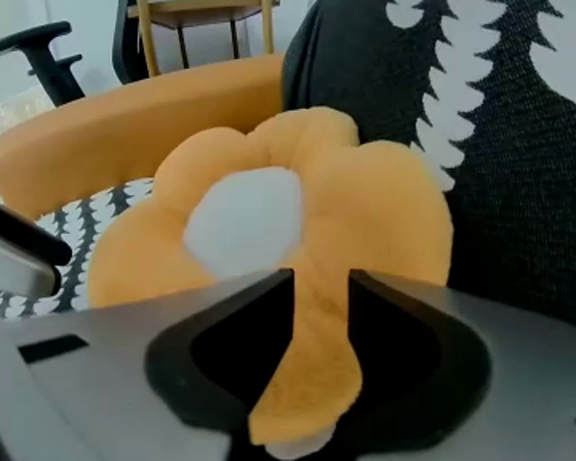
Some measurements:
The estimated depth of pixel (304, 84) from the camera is 26 cm.
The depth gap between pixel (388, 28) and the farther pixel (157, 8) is 16 cm.
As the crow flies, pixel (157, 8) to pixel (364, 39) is 40 cm.
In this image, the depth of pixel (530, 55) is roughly 6 cm.
